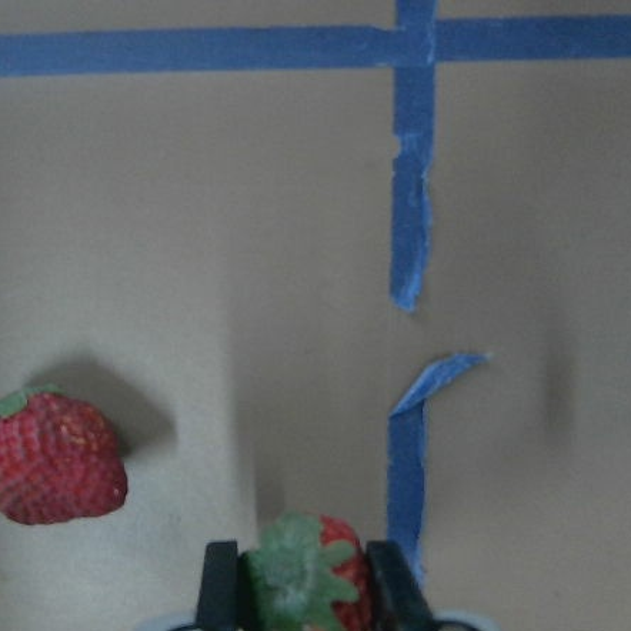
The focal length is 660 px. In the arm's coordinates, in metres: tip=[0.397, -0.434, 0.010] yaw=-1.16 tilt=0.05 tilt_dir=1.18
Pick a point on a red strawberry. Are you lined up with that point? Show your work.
Red strawberry: pixel (44, 457)
Going straight down, the gripper lands at: (302, 583)
Gap right in the image ≈ -0.057 m
Gap up in the image ≈ 0.036 m
Image right, in the arm's axes = (cos(yaw), sin(yaw)) = (cos(-1.16), sin(-1.16)) = (0.399, -0.917)
Image up, in the arm's axes = (-sin(yaw), cos(yaw)) = (0.917, 0.399)
Move = gap right · image right + gap up · image up = -0.057 · (0.399, -0.917) + 0.036 · (0.917, 0.399) = (0.010, 0.067) m
Target = tip + move = (0.397, -0.434) + (0.010, 0.067) = (0.407, -0.367) m
Length of the move = √(0.010² + 0.067²) = 0.068 m
Lined up (within 0.02 m)? 0.068 ≥ 0.02, so no
